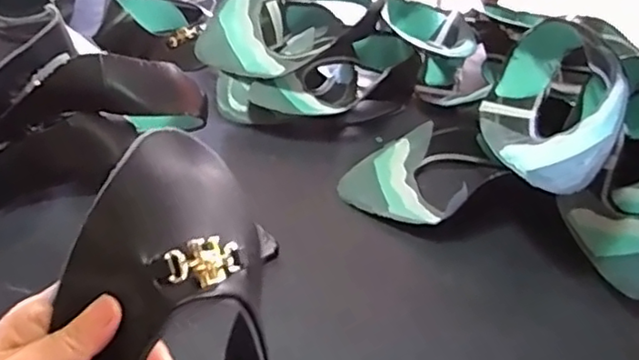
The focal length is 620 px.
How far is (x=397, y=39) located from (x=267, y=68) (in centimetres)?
19.6

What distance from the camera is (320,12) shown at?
0.87m

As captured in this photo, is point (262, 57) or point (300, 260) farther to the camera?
point (262, 57)

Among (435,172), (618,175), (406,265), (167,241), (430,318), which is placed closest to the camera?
(167,241)

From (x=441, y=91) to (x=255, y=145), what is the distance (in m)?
0.30

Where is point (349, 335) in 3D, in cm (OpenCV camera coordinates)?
(2.5, 13.2, 52.7)

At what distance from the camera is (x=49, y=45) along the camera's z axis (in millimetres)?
601

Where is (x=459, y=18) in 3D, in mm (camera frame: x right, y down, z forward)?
(206, -238, 912)

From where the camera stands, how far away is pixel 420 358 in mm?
503

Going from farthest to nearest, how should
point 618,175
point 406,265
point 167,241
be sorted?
1. point 618,175
2. point 406,265
3. point 167,241

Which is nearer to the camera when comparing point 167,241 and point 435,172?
point 167,241

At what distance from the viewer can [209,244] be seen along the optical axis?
31.7 cm

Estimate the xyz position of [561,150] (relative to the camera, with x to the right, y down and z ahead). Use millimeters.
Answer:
(247, -30, 636)

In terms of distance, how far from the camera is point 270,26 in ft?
2.77

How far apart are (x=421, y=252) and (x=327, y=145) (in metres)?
0.21

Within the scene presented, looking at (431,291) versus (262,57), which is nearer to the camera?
(431,291)

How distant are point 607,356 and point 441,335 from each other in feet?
0.51

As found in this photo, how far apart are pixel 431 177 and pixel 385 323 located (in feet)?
0.83

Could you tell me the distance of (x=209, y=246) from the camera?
316mm

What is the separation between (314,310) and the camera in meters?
0.55

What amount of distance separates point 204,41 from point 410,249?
1.333 feet

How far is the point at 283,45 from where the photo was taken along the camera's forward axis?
2.796 feet

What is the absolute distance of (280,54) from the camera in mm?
830
